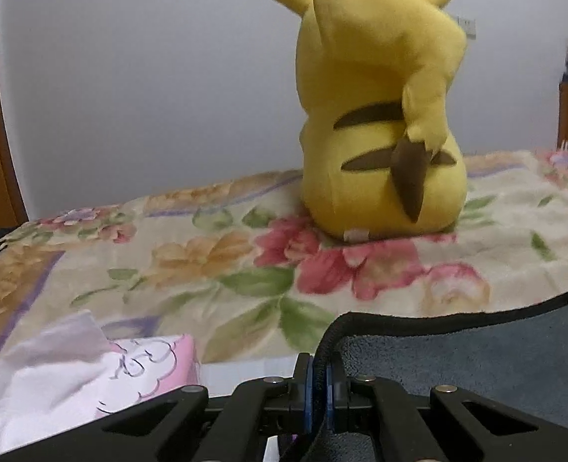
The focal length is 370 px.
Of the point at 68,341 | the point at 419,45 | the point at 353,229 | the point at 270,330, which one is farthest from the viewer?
the point at 353,229

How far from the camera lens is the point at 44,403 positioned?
0.451 feet

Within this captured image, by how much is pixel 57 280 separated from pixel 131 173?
3.449ft

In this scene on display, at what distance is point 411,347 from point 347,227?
0.943 ft

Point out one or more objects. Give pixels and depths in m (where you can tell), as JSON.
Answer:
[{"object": "bed", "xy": [219, 269], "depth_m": 0.436}, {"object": "yellow Pikachu plush", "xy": [378, 130], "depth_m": 0.410}, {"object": "pink tissue pack", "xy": [121, 370], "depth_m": 0.170}, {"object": "towel", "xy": [492, 360]}]

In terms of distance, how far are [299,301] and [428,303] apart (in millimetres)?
124

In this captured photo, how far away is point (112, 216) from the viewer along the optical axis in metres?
0.62

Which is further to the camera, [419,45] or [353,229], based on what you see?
[353,229]

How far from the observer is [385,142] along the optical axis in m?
0.40

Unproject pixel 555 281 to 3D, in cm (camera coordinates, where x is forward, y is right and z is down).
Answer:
(31.7, 29.0, 4.7)

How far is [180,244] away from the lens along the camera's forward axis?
514 mm

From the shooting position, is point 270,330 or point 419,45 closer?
point 270,330

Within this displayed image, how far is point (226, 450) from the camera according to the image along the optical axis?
62mm

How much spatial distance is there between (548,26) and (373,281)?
5.517ft

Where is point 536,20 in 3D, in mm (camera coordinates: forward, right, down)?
(1164, 1067, -991)

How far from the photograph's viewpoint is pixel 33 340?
0.492 feet

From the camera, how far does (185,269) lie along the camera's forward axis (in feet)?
1.46

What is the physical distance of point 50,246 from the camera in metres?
0.50
